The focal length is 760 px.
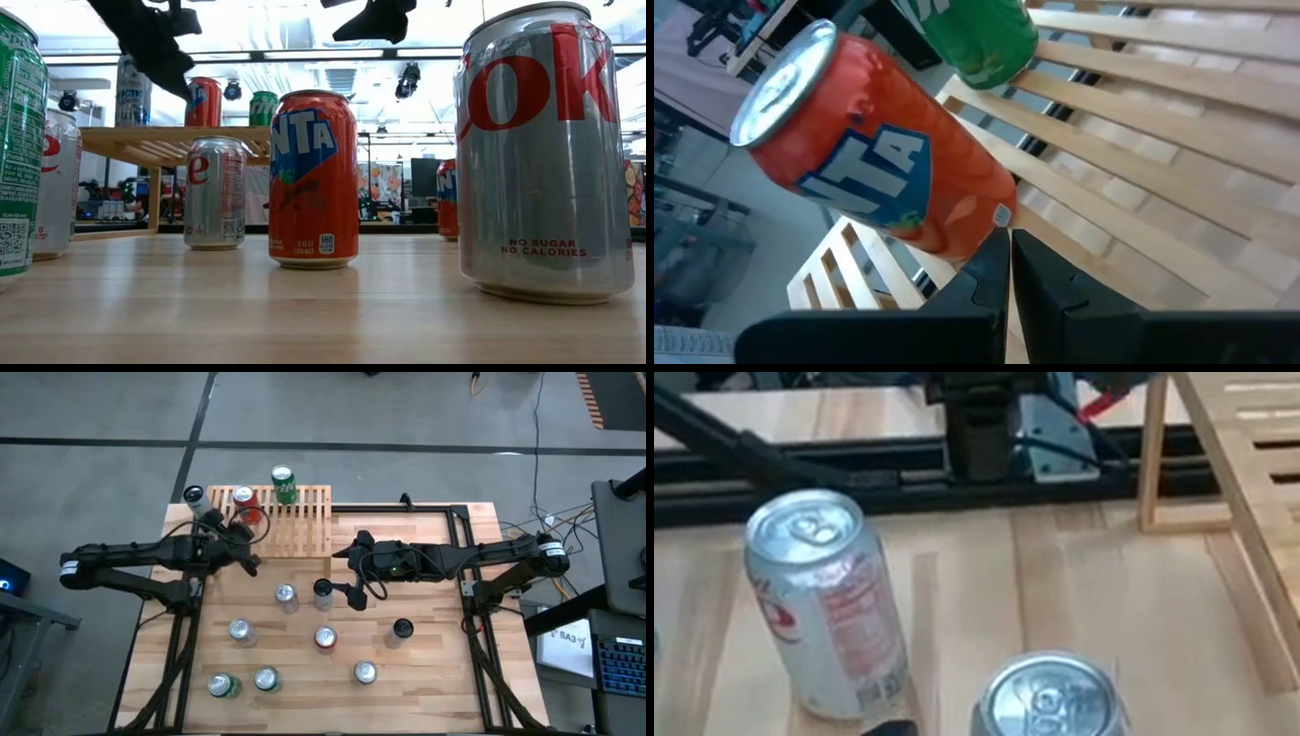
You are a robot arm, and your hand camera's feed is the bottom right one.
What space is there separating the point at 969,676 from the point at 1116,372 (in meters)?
0.244

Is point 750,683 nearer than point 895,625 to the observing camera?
No

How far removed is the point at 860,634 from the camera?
1.335ft

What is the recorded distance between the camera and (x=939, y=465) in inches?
24.63

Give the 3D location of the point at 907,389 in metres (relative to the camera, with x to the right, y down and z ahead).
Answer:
(-0.059, -0.147, 0.732)

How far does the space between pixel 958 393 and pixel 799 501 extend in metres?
0.181

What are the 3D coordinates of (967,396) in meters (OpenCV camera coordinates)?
(-0.004, -0.108, 0.550)

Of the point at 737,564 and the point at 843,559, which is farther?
the point at 737,564

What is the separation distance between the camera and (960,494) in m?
0.590

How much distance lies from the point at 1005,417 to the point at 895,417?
0.159m

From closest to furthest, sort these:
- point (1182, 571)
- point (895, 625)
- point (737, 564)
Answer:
1. point (895, 625)
2. point (1182, 571)
3. point (737, 564)

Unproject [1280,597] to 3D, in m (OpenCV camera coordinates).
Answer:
(0.116, 0.016, 0.277)

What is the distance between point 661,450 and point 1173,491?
1.278ft

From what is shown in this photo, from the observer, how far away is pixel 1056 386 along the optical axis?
65.4cm

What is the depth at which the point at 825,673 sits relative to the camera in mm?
419

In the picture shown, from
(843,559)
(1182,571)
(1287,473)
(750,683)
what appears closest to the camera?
(1287,473)

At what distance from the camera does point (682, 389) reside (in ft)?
8.131

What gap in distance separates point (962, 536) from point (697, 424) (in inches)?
7.29

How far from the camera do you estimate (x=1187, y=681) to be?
1.484 feet

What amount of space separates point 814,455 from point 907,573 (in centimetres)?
14.2

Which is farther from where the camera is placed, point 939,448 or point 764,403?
point 764,403

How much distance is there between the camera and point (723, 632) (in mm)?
517

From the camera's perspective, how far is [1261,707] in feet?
1.414
